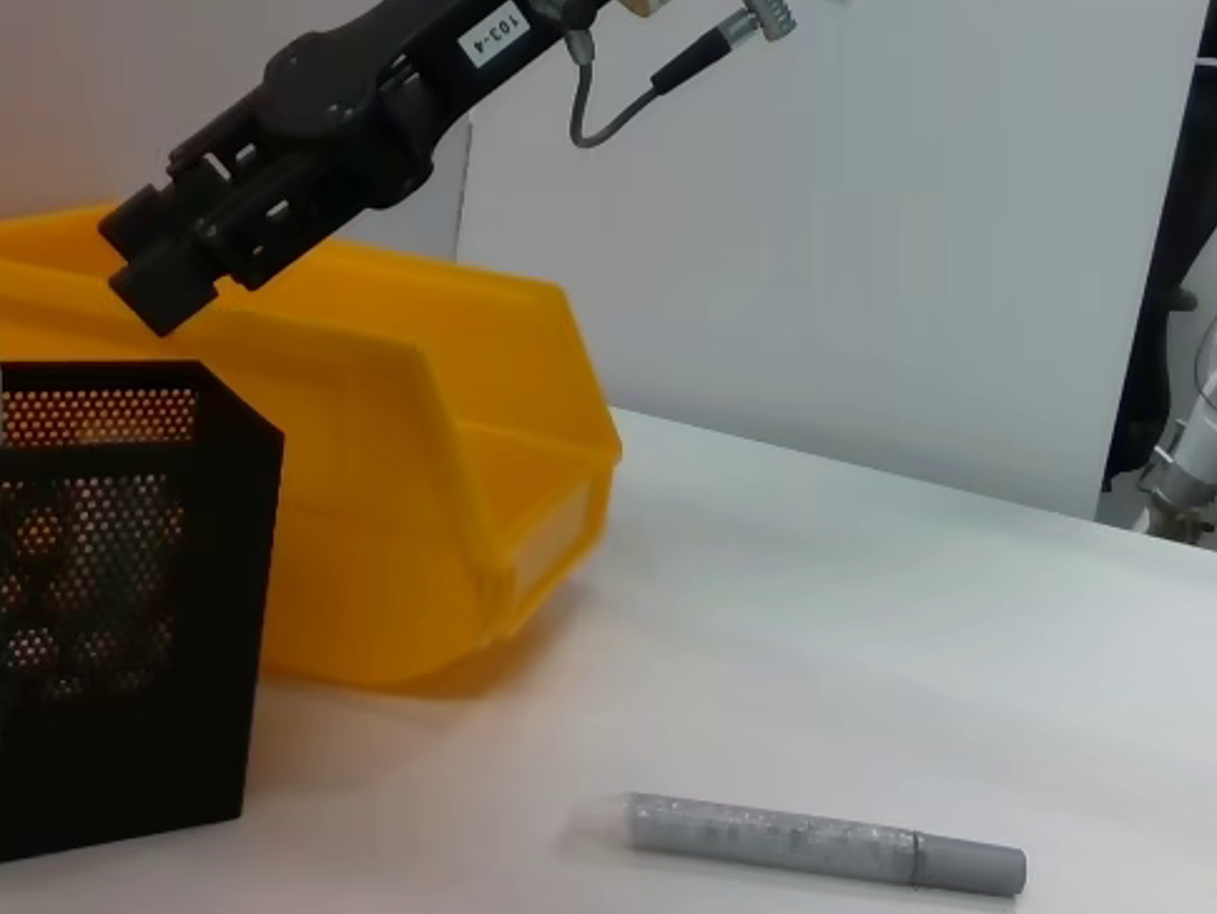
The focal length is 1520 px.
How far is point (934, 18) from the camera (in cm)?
84.7
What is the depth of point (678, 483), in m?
0.77
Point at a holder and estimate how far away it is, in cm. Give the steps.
Position in the image: (99, 591)
Endpoints: (109, 362), (109, 842)
Size in the image = 842 - 362 = 480 px
True size: about 12.9 cm
Distance = focal length * true size / size in the image = 1520 * 12.9 / 480 = 40.9 cm
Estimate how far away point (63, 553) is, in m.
0.37
